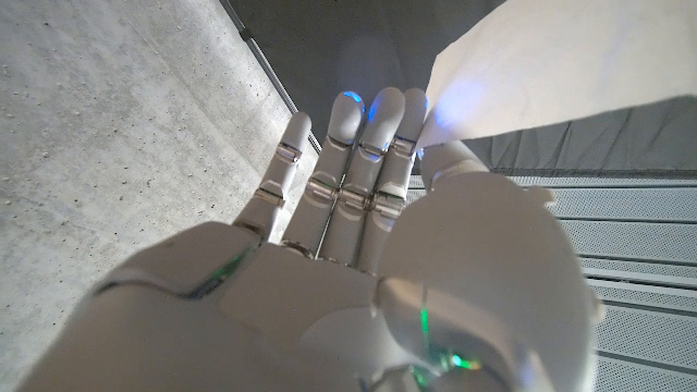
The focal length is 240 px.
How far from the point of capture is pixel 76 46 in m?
0.422

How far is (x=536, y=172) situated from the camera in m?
0.711

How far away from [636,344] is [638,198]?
56.7 centimetres

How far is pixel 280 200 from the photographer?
125 millimetres

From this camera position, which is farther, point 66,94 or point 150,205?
point 150,205

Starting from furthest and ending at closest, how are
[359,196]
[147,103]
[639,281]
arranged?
[639,281] → [147,103] → [359,196]

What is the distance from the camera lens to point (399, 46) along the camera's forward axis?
56.9cm

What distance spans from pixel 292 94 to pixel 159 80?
0.347m

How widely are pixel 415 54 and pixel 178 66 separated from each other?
1.836 feet

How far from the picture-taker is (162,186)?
1.800ft

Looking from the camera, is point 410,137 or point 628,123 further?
point 628,123

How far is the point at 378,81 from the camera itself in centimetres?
65.3

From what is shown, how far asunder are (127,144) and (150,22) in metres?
0.250

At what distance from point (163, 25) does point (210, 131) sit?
0.221 metres

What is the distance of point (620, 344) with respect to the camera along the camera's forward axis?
989 millimetres

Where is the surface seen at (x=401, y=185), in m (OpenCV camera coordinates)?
(0.024, -0.008, 0.118)

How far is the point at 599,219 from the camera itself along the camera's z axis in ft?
3.653

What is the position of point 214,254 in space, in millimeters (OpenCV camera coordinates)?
(-36, 12, 63)

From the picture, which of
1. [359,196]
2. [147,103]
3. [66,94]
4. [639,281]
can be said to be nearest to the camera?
[359,196]

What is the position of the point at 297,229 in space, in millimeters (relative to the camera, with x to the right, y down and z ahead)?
(-26, 11, 112)

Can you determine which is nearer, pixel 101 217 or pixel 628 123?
pixel 101 217

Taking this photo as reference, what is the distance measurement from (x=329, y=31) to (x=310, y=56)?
89 millimetres

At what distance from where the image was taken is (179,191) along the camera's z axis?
1.906 feet
